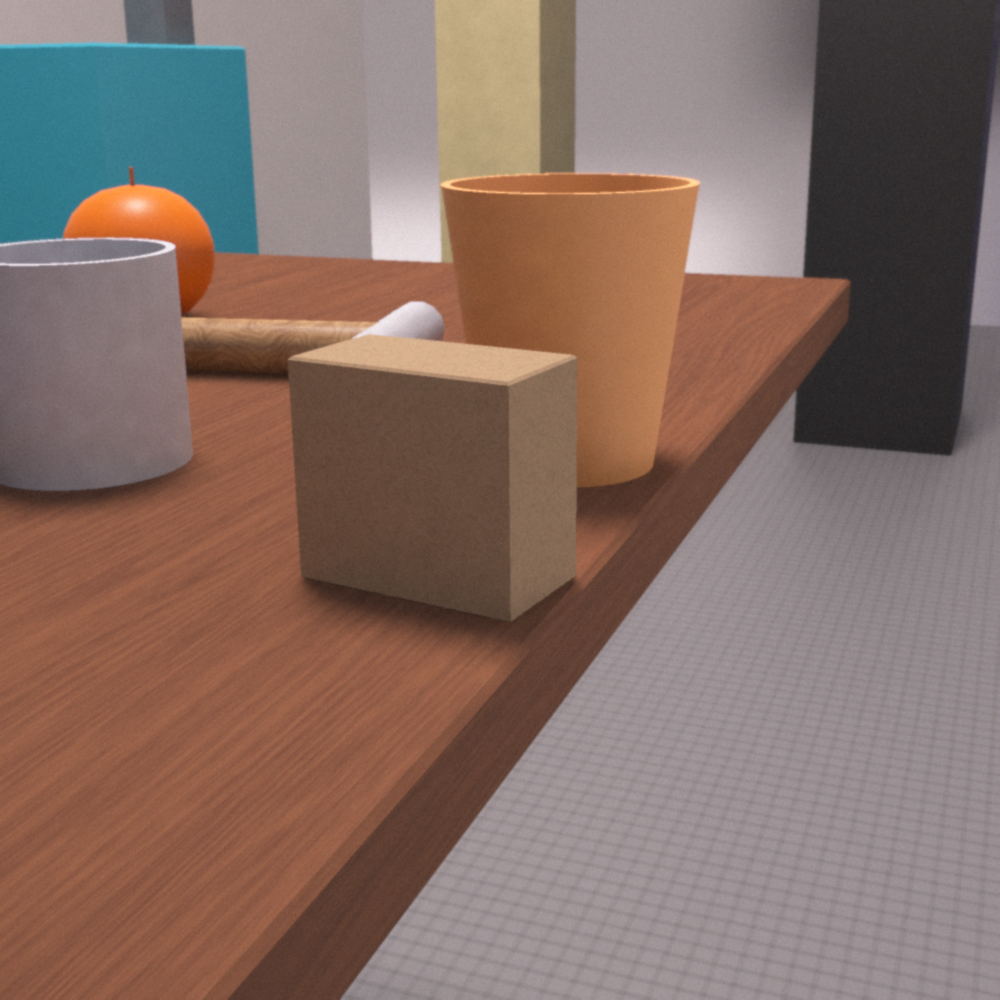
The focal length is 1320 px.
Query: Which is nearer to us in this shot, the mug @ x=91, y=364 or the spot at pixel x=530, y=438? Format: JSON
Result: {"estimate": "spot at pixel x=530, y=438"}
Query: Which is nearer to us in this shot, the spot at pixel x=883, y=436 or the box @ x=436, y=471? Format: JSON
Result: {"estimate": "box @ x=436, y=471"}
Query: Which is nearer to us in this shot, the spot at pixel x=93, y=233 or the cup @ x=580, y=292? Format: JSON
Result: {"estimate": "cup @ x=580, y=292"}
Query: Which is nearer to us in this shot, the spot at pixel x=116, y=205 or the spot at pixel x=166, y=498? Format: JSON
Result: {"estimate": "spot at pixel x=166, y=498"}
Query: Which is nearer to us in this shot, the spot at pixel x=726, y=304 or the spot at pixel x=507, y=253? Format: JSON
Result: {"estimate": "spot at pixel x=507, y=253"}
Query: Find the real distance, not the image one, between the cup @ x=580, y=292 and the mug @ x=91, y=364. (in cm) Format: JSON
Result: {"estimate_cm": 16.4}
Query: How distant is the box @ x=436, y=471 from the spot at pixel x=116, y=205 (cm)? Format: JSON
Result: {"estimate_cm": 44.2}
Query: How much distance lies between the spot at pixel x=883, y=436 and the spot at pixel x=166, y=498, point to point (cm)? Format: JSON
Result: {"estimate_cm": 285.4}
